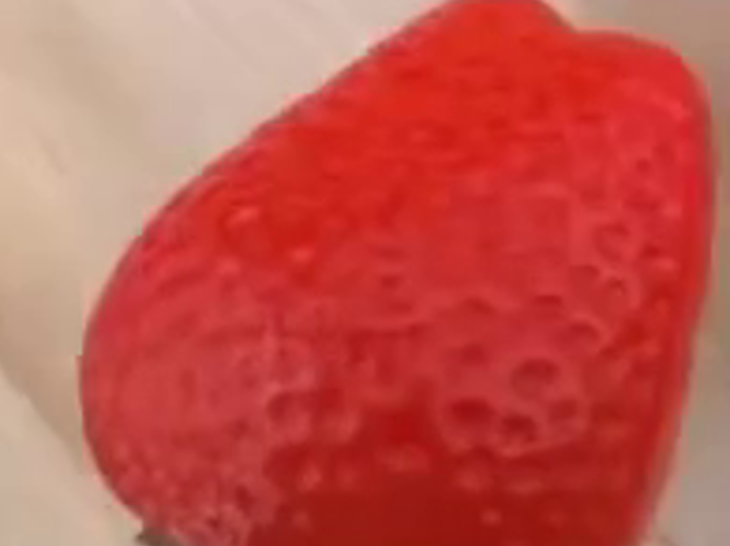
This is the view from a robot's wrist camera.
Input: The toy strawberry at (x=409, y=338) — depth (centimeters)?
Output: ~7.7 cm
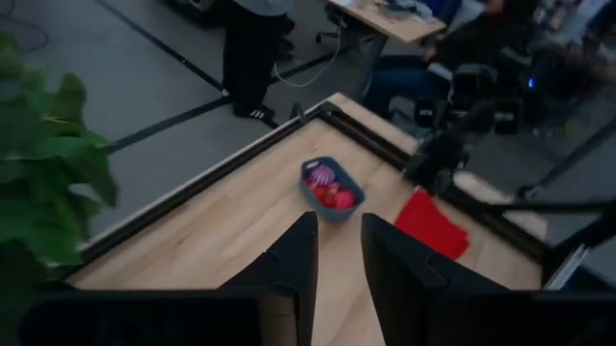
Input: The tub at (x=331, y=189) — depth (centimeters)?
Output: ~72.4 cm
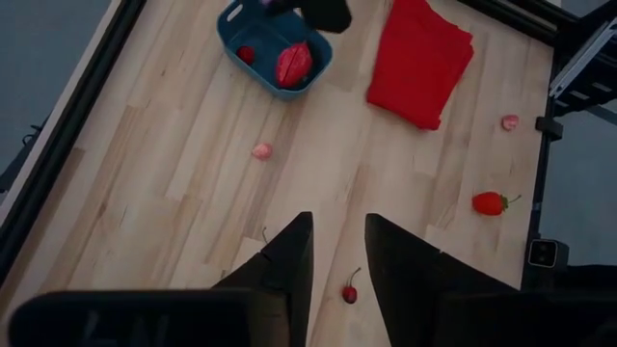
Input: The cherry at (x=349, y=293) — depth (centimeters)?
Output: ~44.5 cm
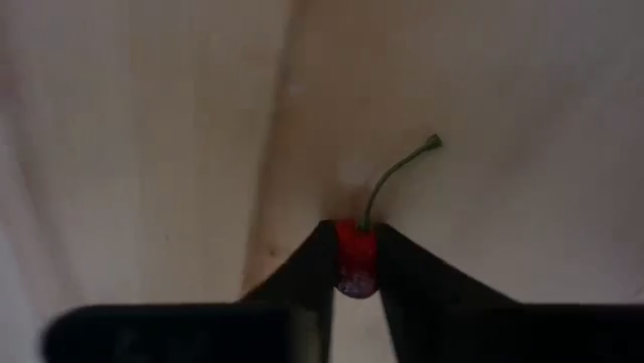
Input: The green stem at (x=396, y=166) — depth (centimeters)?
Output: ~9.6 cm
